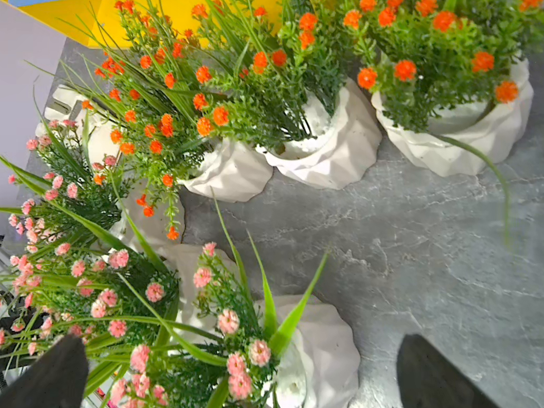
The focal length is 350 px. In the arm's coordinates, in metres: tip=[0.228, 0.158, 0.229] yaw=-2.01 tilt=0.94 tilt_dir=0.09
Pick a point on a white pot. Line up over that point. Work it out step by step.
White pot: pixel (497, 130)
Spot straight below the gripper: (405, 307)
Gap right in the picture ≈ 0.074 m
Gap up in the picture ≈ 0.094 m
Picture right, in the arm's axes = (cos(yaw), sin(yaw)) = (cos(-2.01), sin(-2.01)) = (-0.425, -0.905)
Picture up, in the arm's axes = (-sin(yaw), cos(yaw)) = (0.905, -0.425)
Move = gap right * picture right + gap up * picture up = 0.074 * (-0.425, -0.905) + 0.094 * (0.905, -0.425) = (0.054, -0.107) m
New position = tip + move = (0.228, 0.158) + (0.054, -0.107) = (0.282, 0.051) m
Distance to move = sqrt(0.054^2 + (-0.107)^2) = 0.120 m
Lined up before moving (within 0.02 m)? 0.120 >= 0.02, so no
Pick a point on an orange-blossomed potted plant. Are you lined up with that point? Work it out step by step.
Orange-blossomed potted plant: pixel (304, 115)
Spot straight below the gripper: (405, 307)
Gap right in the picture ≈ -0.025 m
Gap up in the picture ≈ 0.111 m
Picture right, in the arm's axes = (cos(yaw), sin(yaw)) = (cos(-2.01), sin(-2.01)) = (-0.425, -0.905)
Picture up, in the arm's axes = (-sin(yaw), cos(yaw)) = (0.905, -0.425)
Move = gap right * picture right + gap up * picture up = -0.025 * (-0.425, -0.905) + 0.111 * (0.905, -0.425) = (0.111, -0.025) m
New position = tip + move = (0.228, 0.158) + (0.111, -0.025) = (0.339, 0.133) m
Distance to move = sqrt(0.111^2 + (-0.025)^2) = 0.114 m
Lined up (within 0.02 m)? 0.114 >= 0.02, so no
